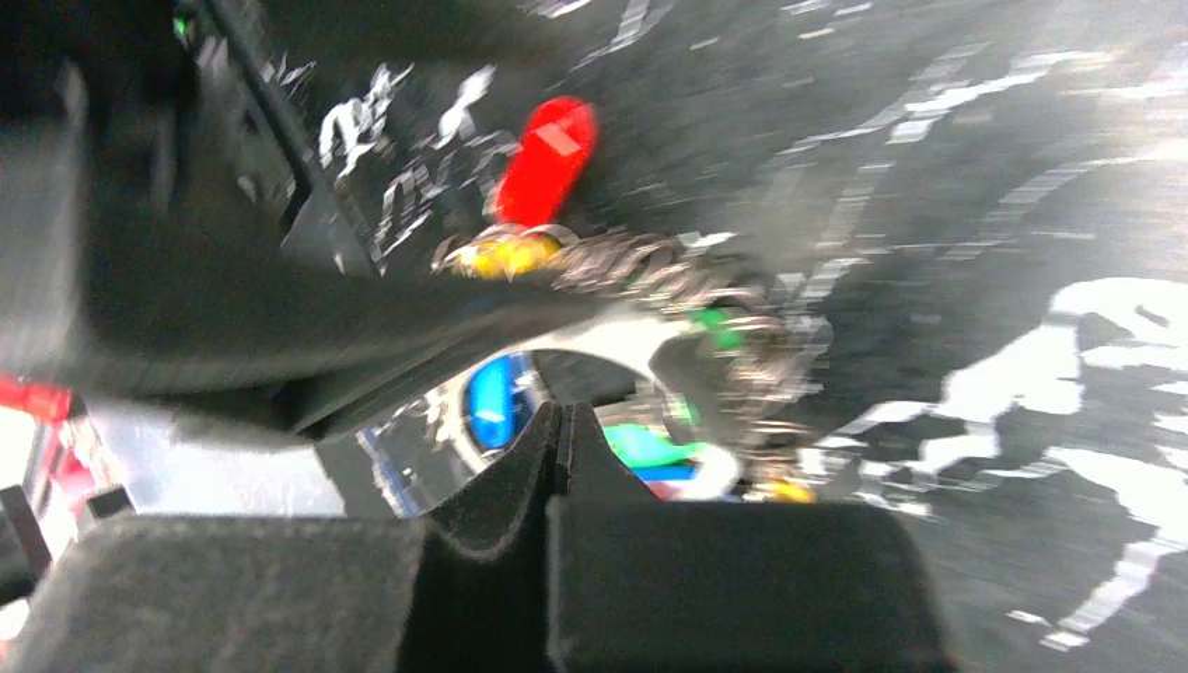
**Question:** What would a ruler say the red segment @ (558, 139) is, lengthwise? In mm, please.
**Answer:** about 45 millimeters

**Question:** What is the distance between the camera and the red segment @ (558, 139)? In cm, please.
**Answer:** about 18.9 centimeters

